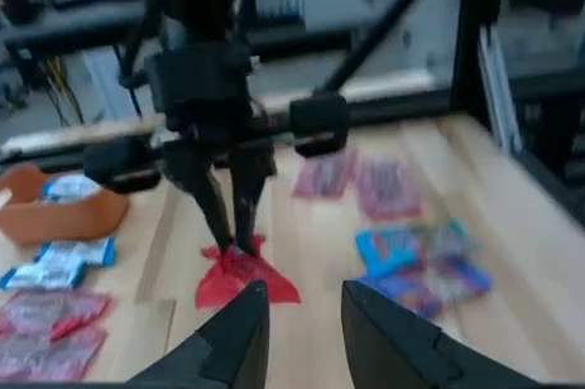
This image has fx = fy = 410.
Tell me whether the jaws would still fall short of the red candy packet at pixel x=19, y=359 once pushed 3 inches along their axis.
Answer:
Yes
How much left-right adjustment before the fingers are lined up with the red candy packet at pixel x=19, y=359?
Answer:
Roughly 8.5 inches to the left.
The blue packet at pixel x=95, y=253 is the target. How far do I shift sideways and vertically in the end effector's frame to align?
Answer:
The gripper should go 7.5 inches to the left and 4.5 inches down.
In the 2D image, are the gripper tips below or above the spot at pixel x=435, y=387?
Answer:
In the 2D image, the gripper tips are above the spot at pixel x=435, y=387.
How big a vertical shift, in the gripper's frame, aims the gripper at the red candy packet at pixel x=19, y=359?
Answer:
That's 6.4 inches down, gripper frame.
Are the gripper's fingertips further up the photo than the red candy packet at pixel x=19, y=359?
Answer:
Yes.
